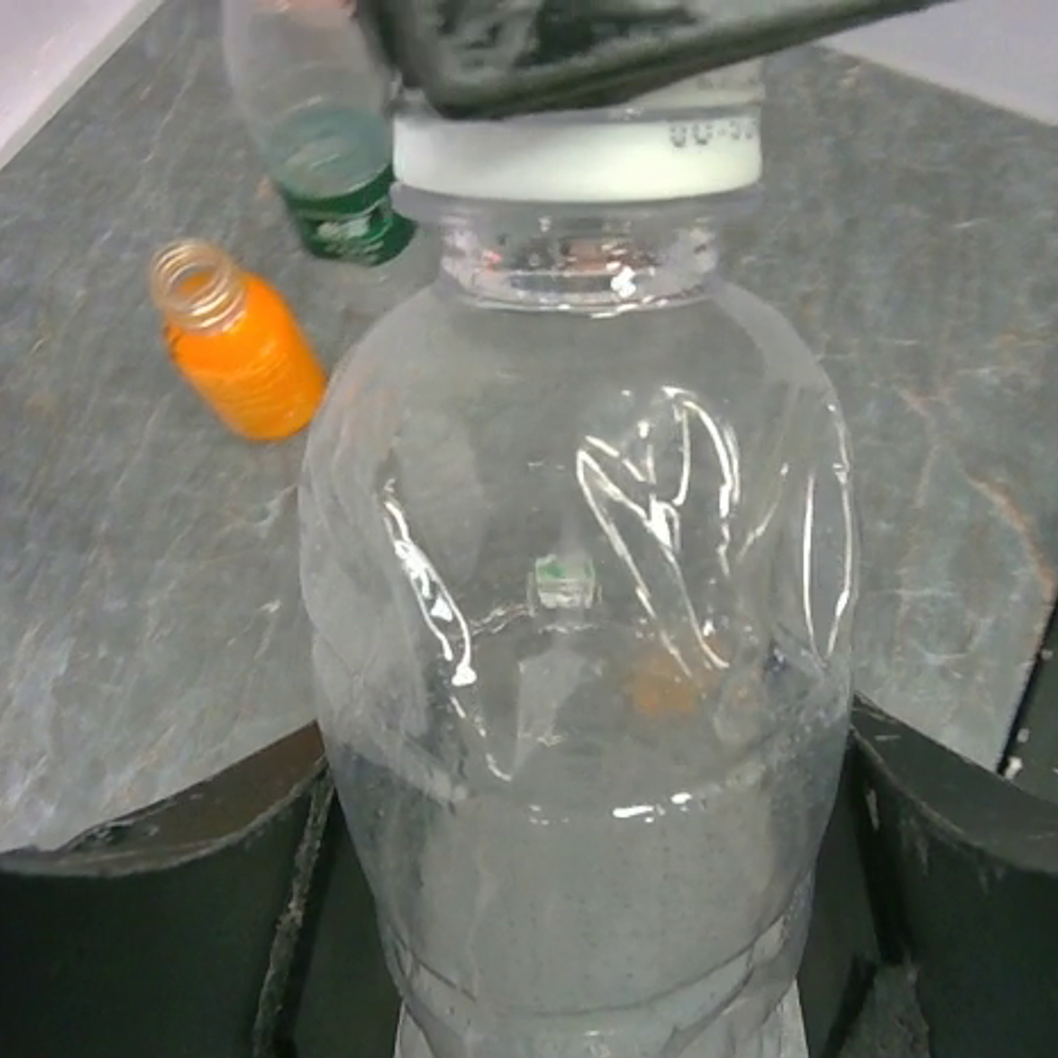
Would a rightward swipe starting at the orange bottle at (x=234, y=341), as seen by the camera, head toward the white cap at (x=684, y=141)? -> yes
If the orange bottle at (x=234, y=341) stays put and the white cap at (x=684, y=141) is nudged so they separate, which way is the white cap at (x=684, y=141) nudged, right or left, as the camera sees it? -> right
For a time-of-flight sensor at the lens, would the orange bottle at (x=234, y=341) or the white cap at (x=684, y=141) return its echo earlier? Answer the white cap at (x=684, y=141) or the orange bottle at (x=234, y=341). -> the white cap
